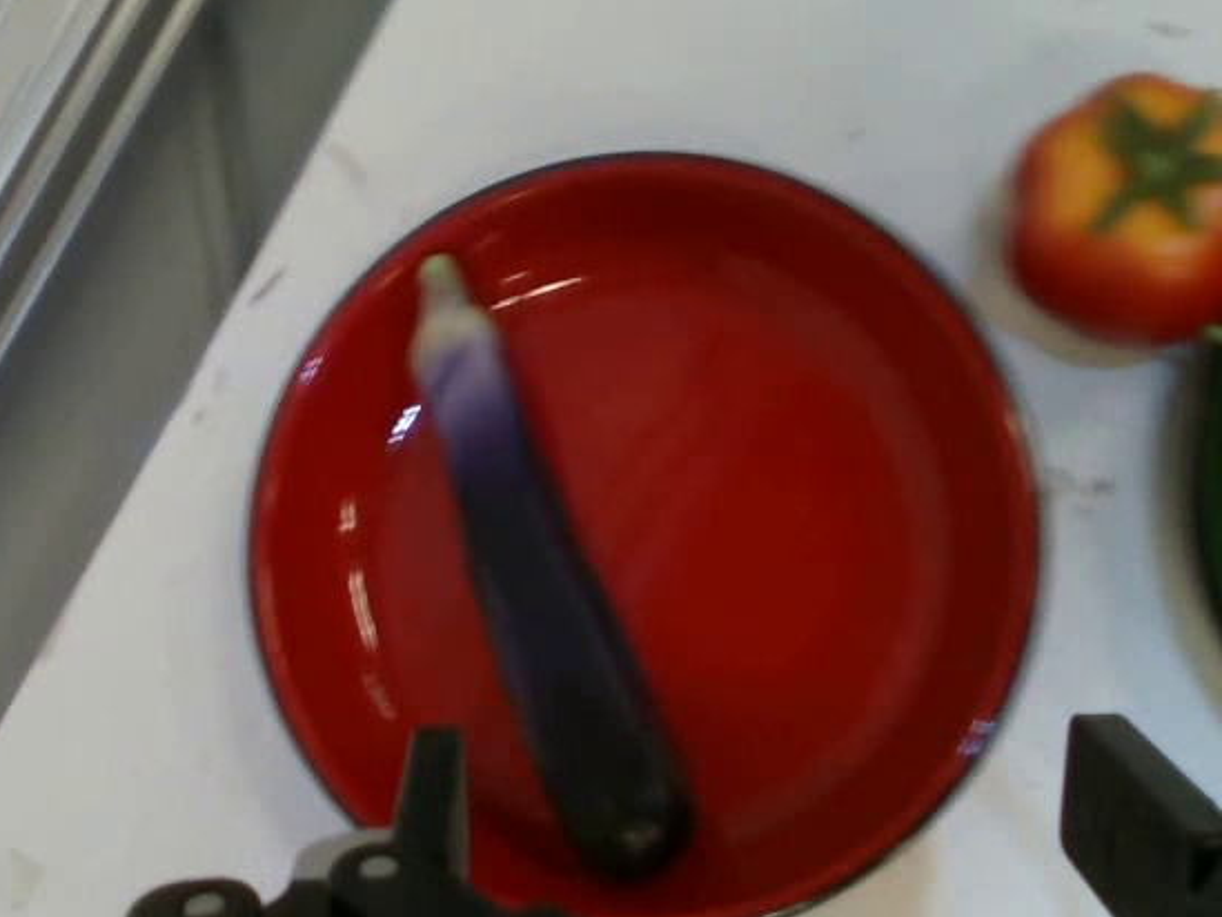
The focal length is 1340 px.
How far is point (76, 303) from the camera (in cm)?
55.7
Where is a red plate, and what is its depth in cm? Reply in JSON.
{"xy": [844, 481], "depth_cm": 42.0}
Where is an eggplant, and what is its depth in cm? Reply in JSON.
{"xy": [546, 595], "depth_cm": 40.6}
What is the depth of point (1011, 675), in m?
0.366
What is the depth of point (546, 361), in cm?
45.6
